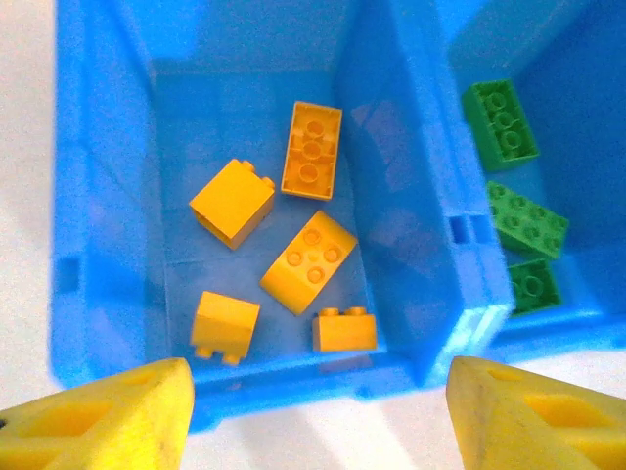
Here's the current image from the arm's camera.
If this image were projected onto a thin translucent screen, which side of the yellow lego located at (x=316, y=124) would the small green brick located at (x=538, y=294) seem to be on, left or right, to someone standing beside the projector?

Right

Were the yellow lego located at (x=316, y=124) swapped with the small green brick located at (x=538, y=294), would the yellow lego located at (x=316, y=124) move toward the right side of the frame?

Yes

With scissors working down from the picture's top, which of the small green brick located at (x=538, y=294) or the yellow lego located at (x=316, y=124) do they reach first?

The yellow lego

